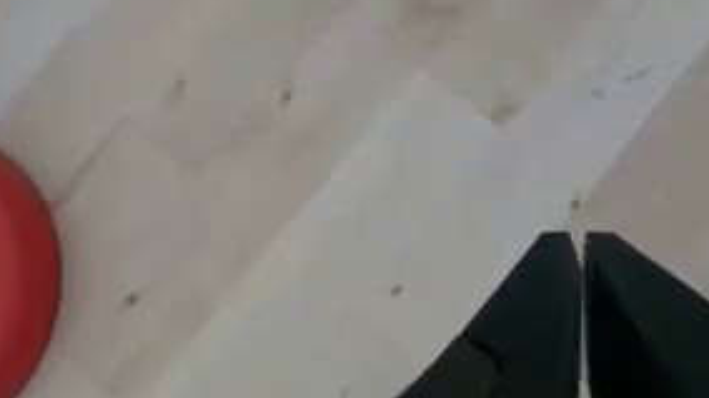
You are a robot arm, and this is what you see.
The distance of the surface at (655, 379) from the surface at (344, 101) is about 30.8 centimeters.
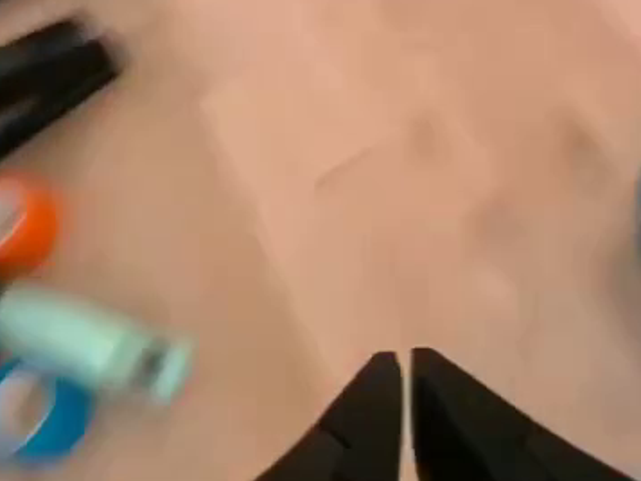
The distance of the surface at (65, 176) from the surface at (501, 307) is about 30.6 centimeters.
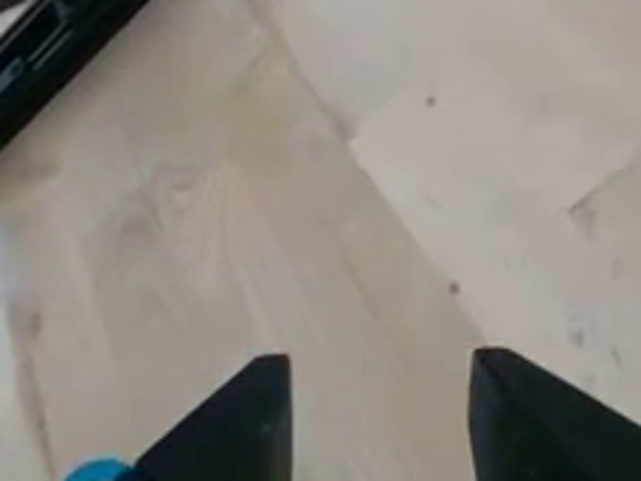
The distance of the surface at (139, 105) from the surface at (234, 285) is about 15.7 centimeters.
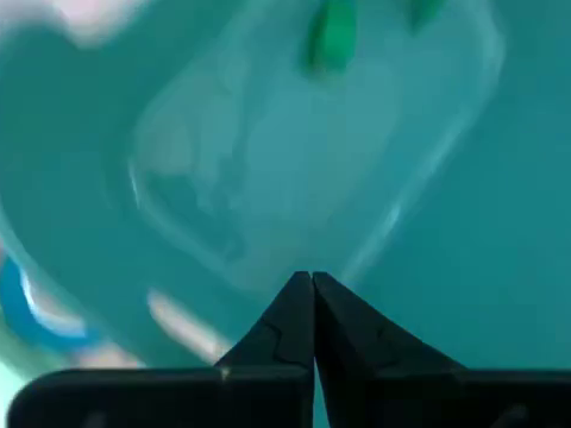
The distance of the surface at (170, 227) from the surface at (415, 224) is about 14.9 centimeters.
